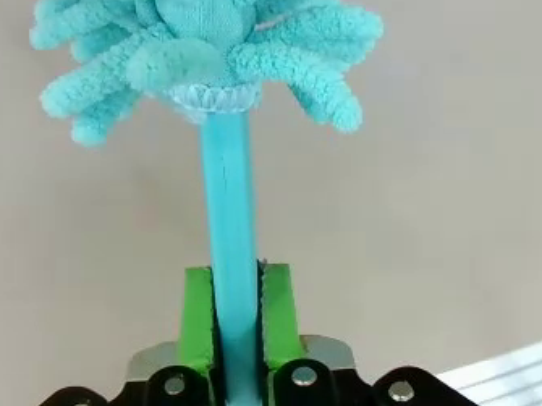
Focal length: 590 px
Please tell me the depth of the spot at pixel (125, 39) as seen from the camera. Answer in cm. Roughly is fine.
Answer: about 11 cm
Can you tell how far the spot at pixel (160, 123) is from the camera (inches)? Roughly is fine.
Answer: about 14 in
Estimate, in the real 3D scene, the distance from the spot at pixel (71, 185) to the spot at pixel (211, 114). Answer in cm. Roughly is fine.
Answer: about 28 cm
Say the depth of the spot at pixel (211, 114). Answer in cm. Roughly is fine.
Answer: about 11 cm
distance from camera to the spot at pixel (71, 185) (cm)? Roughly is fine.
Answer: about 36 cm
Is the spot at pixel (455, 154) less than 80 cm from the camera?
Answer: yes
